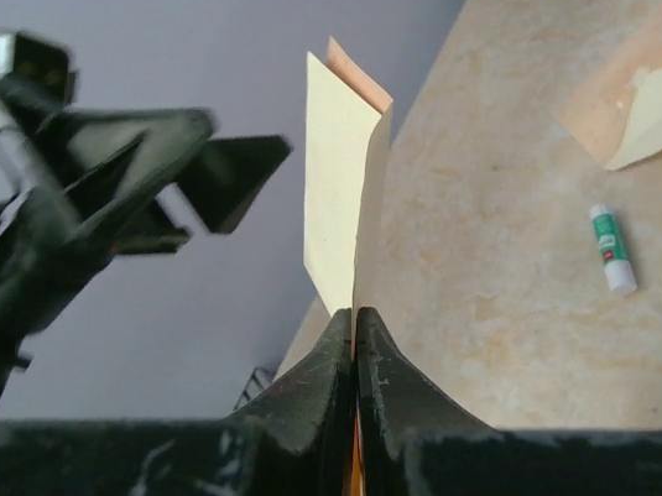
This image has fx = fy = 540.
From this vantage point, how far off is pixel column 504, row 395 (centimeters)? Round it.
47 centimeters from the camera.
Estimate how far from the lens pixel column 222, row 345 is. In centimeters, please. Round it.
84 centimeters, roughly.
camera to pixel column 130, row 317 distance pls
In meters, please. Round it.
0.77 meters, roughly.
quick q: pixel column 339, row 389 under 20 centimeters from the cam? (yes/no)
Yes
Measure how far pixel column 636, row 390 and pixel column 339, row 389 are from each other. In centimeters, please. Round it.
That's roughly 37 centimeters.
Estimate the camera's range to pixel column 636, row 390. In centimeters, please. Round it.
It's roughly 38 centimeters from the lens.
